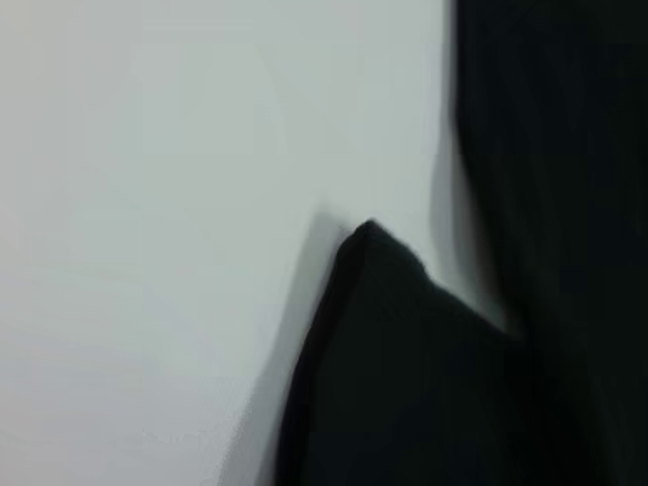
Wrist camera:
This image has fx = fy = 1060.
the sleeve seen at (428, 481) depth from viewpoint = 262 mm.
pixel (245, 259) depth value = 249 mm.
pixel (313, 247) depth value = 268 mm.
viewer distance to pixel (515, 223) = 333 mm.
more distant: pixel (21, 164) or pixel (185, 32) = Pixel (185, 32).
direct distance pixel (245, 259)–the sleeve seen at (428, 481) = 71 mm.
